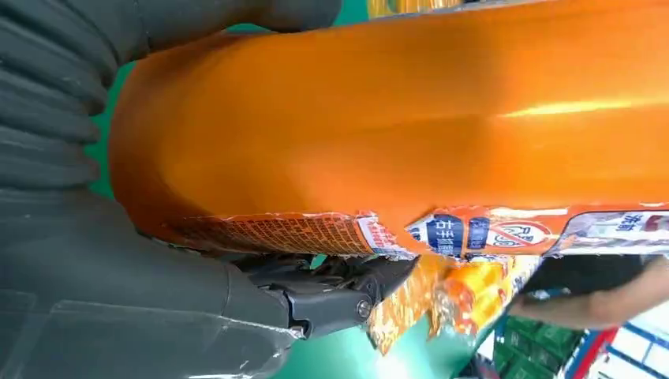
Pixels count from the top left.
Tell me how far into the scene the spot at pixel column 398, row 303 sits, measured from the camera. Tell me briefly.
From the lens, the spot at pixel column 398, row 303 is about 463 mm away.
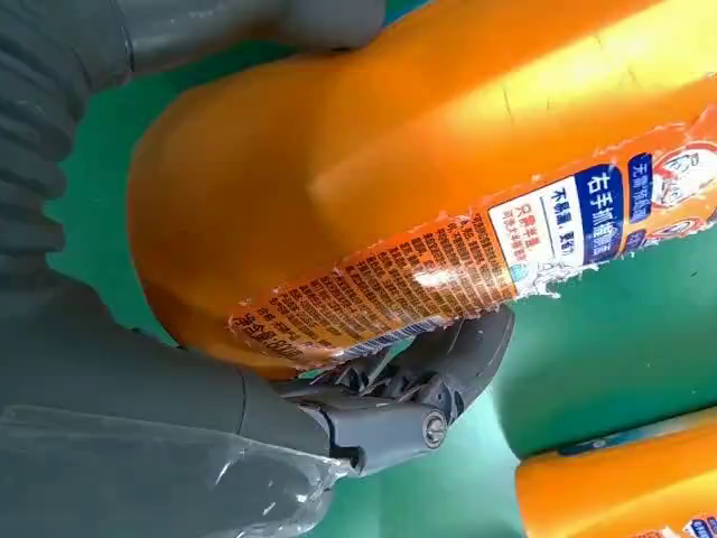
Tell me how far into the scene the orange bottle seen at column 481, row 146 sits, measured from the camera. Tell me briefly.
From the lens, the orange bottle seen at column 481, row 146 is about 87 mm away.
